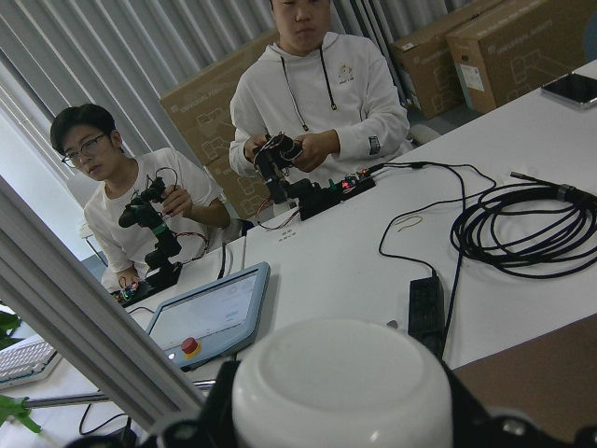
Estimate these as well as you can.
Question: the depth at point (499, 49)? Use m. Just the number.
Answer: 2.27

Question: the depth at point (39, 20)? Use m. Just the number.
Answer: 2.84

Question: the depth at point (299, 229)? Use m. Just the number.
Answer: 1.03

